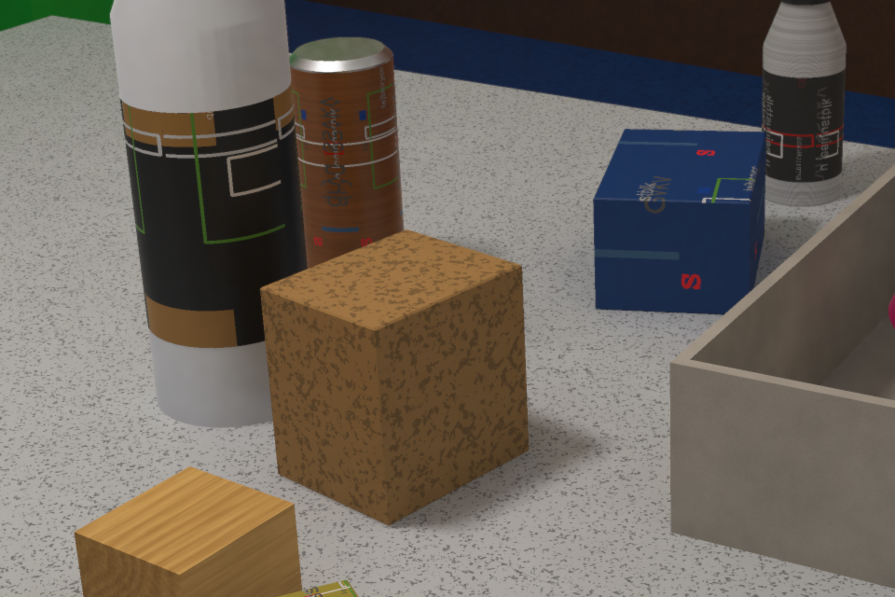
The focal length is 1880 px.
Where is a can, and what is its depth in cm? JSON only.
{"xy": [346, 145], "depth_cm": 93.4}
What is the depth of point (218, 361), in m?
0.844
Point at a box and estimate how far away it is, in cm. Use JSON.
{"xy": [397, 372], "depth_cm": 74.7}
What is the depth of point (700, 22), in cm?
375.8
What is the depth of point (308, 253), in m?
0.971
